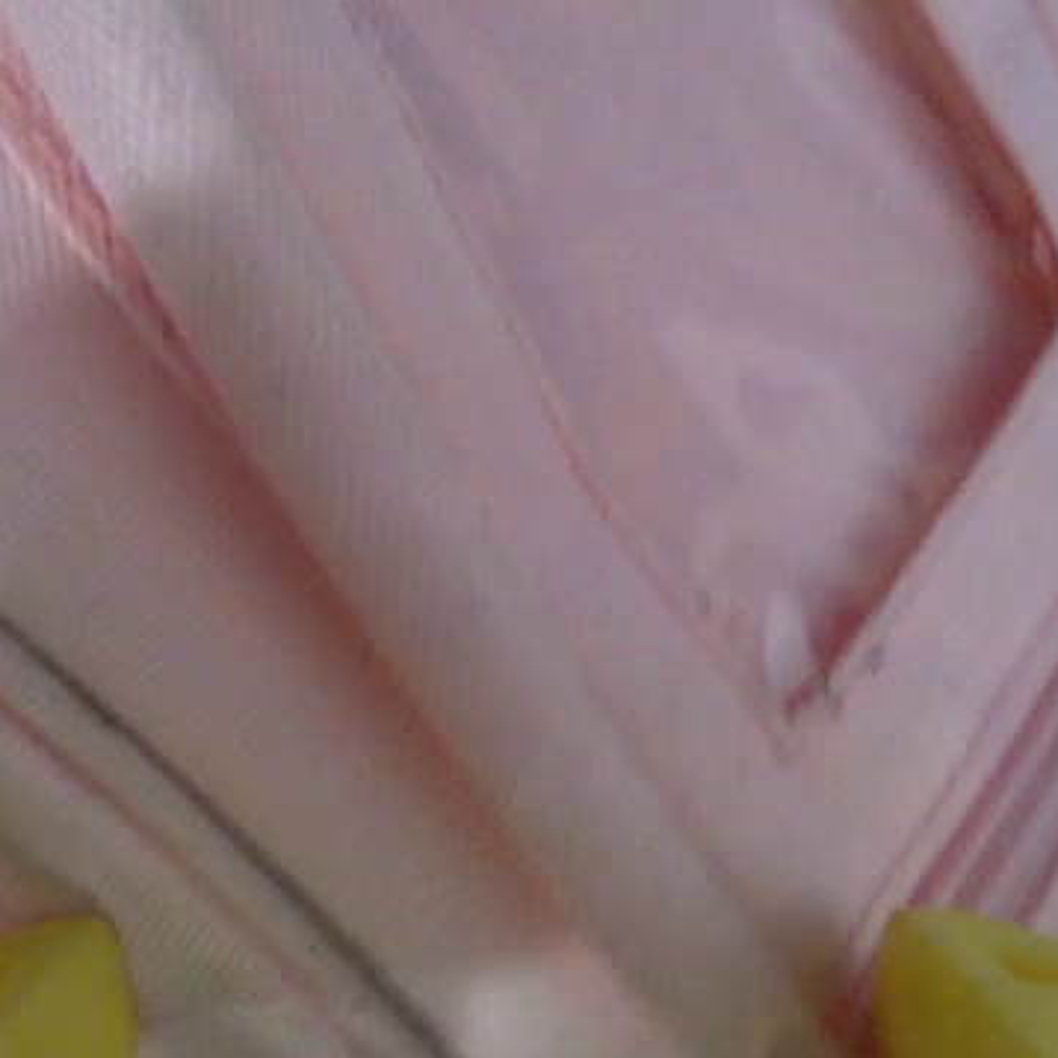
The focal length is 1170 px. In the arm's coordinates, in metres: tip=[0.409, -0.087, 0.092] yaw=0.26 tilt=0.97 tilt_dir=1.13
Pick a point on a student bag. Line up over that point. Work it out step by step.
Student bag: pixel (415, 427)
Where the gripper would land: (490, 974)
Gap right in the image ≈ -0.016 m
Gap up in the image ≈ 0.040 m
Image right, in the arm's axes = (cos(yaw), sin(yaw)) = (cos(0.26), sin(0.26)) = (0.966, 0.257)
Image up, in the arm's axes = (-sin(yaw), cos(yaw)) = (-0.257, 0.966)
Move = gap right × image right + gap up × image up = -0.016 × (0.966, 0.257) + 0.040 × (-0.257, 0.966) = (-0.026, 0.035) m
Goal = tip + move = (0.409, -0.087) + (-0.026, 0.035) = (0.383, -0.052) m
Distance to move = √((-0.026)² + 0.035²) = 0.044 m
Already lined up (within 0.02 m)? 0.044 ≥ 0.02, so no
